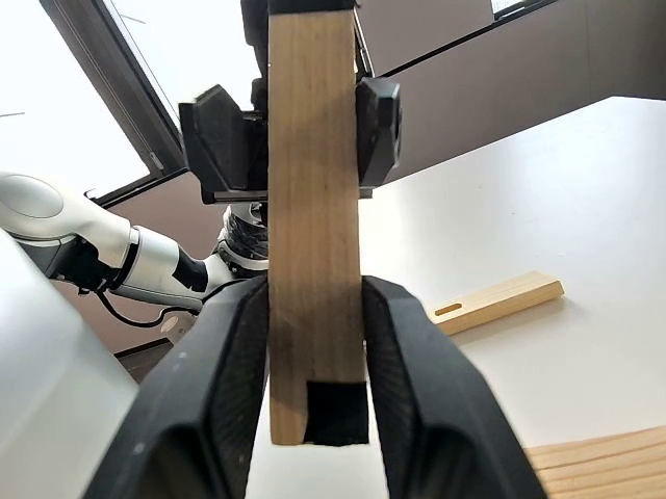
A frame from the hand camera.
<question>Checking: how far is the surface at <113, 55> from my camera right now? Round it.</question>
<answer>1.26 meters</answer>
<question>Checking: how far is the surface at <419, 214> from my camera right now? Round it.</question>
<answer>0.59 meters</answer>
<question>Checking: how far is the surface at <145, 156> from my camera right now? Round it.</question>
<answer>1.46 meters</answer>
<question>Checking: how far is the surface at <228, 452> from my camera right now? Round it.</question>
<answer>0.06 meters</answer>
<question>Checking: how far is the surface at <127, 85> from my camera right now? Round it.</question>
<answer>1.32 meters</answer>
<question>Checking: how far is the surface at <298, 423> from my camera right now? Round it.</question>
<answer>0.09 meters</answer>
